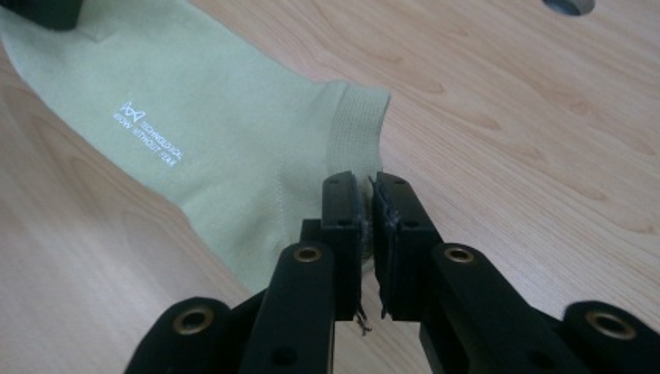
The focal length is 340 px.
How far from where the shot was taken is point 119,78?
0.147 m

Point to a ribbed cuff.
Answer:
(354, 123)

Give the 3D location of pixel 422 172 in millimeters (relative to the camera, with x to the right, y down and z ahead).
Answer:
(65, -10, 235)

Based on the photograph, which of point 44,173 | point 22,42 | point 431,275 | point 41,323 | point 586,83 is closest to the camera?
point 431,275

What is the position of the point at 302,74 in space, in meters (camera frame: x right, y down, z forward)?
(-0.021, -0.088, 0.266)

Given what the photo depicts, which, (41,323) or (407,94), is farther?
(407,94)

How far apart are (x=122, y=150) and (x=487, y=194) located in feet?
0.703

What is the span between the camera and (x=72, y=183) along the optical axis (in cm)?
22.6

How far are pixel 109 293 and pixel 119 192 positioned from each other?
0.215 feet

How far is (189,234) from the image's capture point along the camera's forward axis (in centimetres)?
21.5

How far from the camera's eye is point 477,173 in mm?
236

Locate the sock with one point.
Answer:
[210, 141]

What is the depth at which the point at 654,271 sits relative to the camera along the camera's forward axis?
0.213m

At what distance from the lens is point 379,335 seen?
0.639ft

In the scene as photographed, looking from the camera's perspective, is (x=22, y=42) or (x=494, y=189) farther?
(x=494, y=189)

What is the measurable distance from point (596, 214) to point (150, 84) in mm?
278

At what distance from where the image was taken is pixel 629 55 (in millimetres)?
282

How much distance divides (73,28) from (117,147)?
6.4 centimetres

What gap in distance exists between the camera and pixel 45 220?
0.216m
